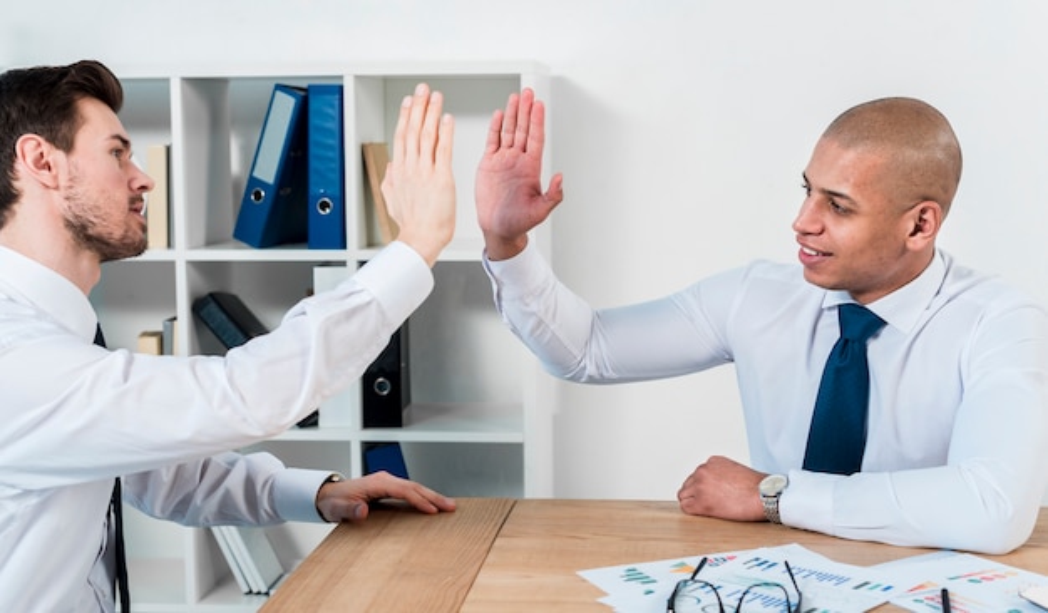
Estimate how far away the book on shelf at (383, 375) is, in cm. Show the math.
Edge pixels: (400, 326), (400, 427)
Physical size ~ 24.8 cm
Size in pixels = 427 - 326 = 101 px
Focal length ~ 1290 px
Distance from the camera = focal length * physical size / size in pixels = 1290 * 24.8 / 101 = 316.8 cm
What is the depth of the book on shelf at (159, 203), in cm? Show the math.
Edge pixels: (158, 144), (157, 250)
Physical size ~ 25.7 cm
Size in pixels = sqrt((158 - 157)**2 + (250 - 144)**2) = 106 px
Distance from the camera = focal length * physical size / size in pixels = 1290 * 25.7 / 106 = 312.8 cm
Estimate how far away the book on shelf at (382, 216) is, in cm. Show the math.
Edge pixels: (373, 142), (386, 244)
Physical size ~ 24.9 cm
Size in pixels = sqrt((386 - 373)**2 + (244 - 142)**2) = 103 px
Distance from the camera = focal length * physical size / size in pixels = 1290 * 24.9 / 103 = 311.9 cm
